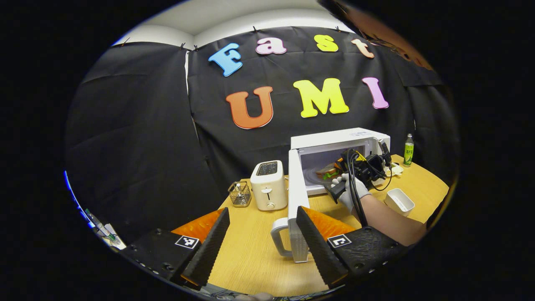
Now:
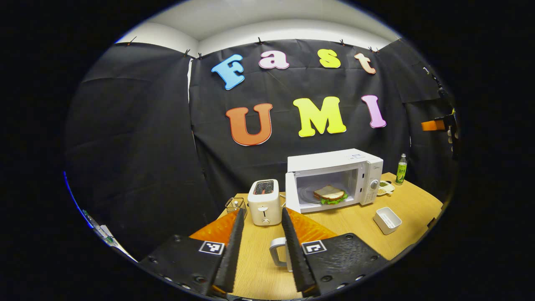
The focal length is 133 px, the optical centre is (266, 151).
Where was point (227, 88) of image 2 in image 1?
[225, 74]
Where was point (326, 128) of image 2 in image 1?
[328, 108]
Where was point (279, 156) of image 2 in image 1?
[282, 138]
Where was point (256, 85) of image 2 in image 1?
[255, 70]
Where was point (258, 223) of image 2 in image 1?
[263, 207]
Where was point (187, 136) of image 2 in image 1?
[188, 124]
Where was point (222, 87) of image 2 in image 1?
[221, 74]
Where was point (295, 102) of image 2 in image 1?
[295, 84]
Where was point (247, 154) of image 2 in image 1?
[250, 138]
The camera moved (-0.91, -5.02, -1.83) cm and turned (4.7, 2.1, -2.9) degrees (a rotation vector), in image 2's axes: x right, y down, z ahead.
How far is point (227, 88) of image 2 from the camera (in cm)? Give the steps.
In image 1: (225, 74)
Lens distortion: too large to triangulate
Depth by eye ≈ 79.2 cm
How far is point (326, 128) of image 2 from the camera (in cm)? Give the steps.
In image 1: (328, 108)
Lens distortion: too large to triangulate
Depth by eye ≈ 81.2 cm
